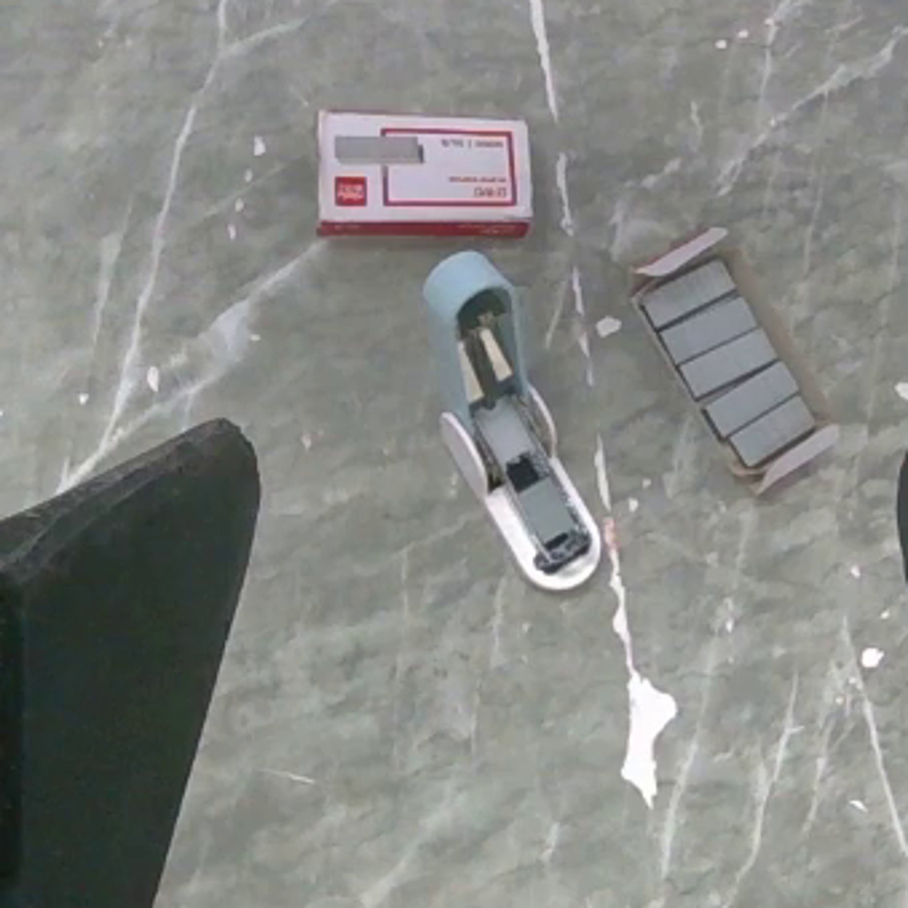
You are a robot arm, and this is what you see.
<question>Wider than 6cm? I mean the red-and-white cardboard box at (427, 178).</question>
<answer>no</answer>
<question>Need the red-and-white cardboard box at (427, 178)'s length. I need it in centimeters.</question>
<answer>roughly 6.7cm</answer>
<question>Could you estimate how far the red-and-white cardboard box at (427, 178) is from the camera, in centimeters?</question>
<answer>roughly 37.2cm</answer>
